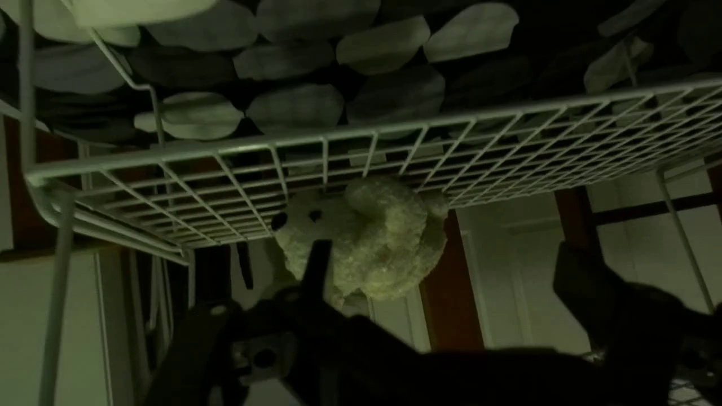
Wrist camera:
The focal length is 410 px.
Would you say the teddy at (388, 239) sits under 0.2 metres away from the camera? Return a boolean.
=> false
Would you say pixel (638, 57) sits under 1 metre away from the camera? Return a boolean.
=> true
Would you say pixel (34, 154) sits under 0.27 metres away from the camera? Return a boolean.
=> true
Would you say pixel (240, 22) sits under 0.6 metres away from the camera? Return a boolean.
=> true
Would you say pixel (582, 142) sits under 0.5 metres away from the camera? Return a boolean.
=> true
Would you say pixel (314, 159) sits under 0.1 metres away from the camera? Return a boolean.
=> false
